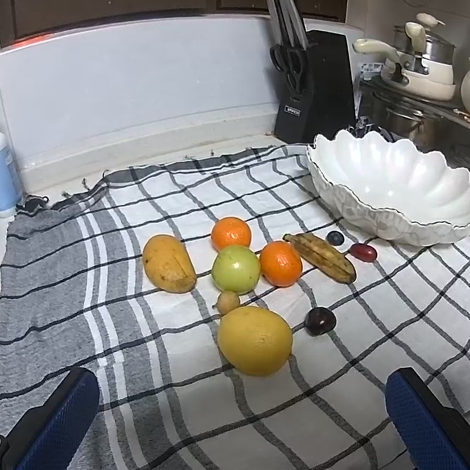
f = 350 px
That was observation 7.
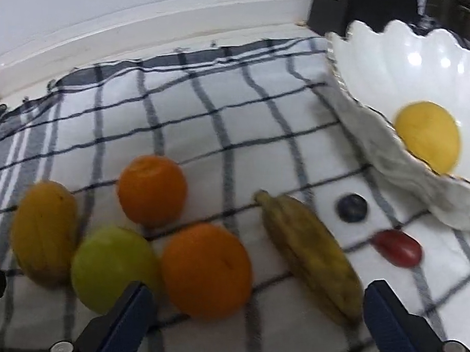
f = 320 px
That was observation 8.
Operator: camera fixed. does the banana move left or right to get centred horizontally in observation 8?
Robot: left
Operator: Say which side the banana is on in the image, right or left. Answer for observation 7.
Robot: right
